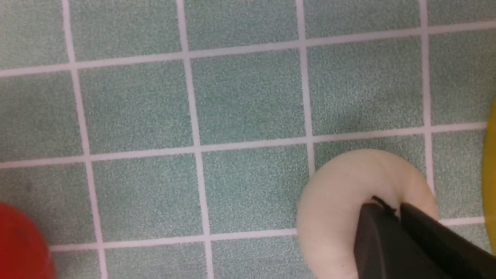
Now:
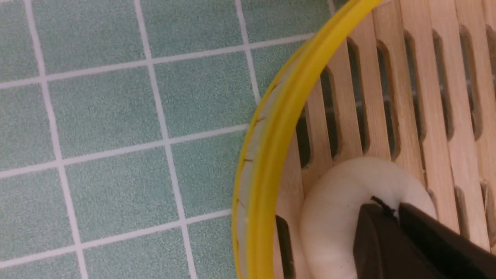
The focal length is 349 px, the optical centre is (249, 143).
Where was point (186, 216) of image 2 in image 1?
[431, 123]
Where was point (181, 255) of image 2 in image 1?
[418, 167]
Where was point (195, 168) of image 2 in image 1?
[451, 68]
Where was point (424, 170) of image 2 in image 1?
out of view
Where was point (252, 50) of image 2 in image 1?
out of view
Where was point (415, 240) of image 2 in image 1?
on the gripper
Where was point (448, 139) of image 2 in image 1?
out of view
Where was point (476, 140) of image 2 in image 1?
out of view
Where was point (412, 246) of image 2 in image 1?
on the gripper
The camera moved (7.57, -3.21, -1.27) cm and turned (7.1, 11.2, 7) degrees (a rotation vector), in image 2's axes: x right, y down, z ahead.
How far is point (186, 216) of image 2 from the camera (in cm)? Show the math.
In image 1: (431, 123)
Lens distortion: small
Without the rotation = (431, 123) rotated by (-7.1, -11.2, -7) degrees = (350, 150)
Parallax in x = 350 - 186 = 164 px
Pixels from centre = 350 - 249 = 101 px
Depth = (focal length · move right - pixels from centre · move ahead) / parallax = (349 · 7.57 - 101 · (-1.27)) / 164 = (2641.93 - (-128.27)) / 164 = 2770.2 / 164 = 16.9 cm
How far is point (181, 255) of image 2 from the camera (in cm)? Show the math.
In image 1: (418, 167)
Lens distortion: small
Without the rotation = (418, 167) rotated by (-7.1, -11.2, -7) degrees = (346, 192)
Parallax in x = 346 - 181 = 165 px
Pixels from centre = 346 - 249 = 97 px
Depth = (focal length · move right - pixels from centre · move ahead) / parallax = (349 · 7.57 - 97 · (-1.27)) / 165 = (2641.93 - (-123.19)) / 165 = 2765.12 / 165 = 16.8 cm
